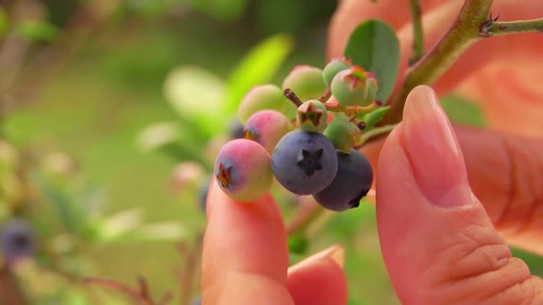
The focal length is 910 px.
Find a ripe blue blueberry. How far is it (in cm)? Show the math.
Position in the image: (305, 162)
Edges: (271, 154), (337, 170)
Size in the image = √((337 − 271)² + (170 − 154)²) = 68 px
True size ≈ 1.1 cm
Depth = focal length × true size / size in the image = 910 × 1.1 / 68 = 14.7 cm
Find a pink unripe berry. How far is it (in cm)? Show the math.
Position in the image: (243, 170)
Edges: (233, 140), (254, 199)
Size in the image = √((254 − 233)² + (199 − 140)²) = 63 px
True size ≈ 1.1 cm
Depth = focal length × true size / size in the image = 910 × 1.1 / 63 = 15.9 cm
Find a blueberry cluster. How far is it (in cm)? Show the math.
Position in the image: (304, 137)
Edges: (223, 188), (377, 87)
Size in the image = √((377 − 223)² + (188 − 87)²) = 184 px
True size ≈ 3.0 cm
Depth = focal length × true size / size in the image = 910 × 3.0 / 184 = 14.8 cm
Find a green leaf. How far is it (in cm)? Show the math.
Position in the image: (375, 53)
Edges: (363, 22), (389, 96)
Size in the image = √((389 − 363)² + (96 − 22)²) = 78 px
True size ≈ 1.4 cm
Depth = focal length × true size / size in the image = 910 × 1.4 / 78 = 16.3 cm
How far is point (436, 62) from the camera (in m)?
0.157
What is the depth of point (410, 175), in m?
0.152
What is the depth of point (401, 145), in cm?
15.2
